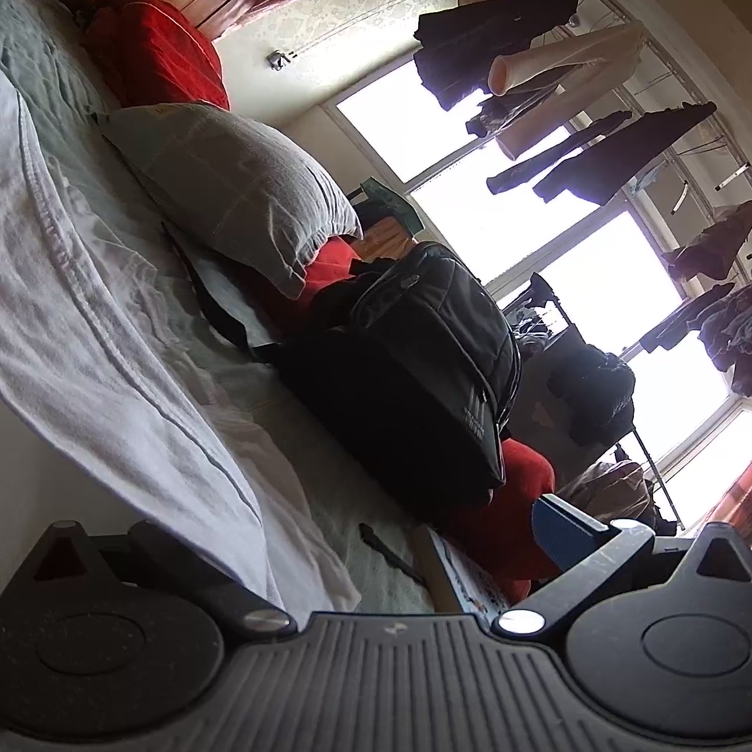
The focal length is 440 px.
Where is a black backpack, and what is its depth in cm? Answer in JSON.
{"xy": [405, 362], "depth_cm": 47.4}
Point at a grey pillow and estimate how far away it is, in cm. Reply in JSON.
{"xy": [236, 183], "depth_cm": 52.8}
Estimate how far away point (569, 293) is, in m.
2.38
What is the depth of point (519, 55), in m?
1.11
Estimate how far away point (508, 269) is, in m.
2.37
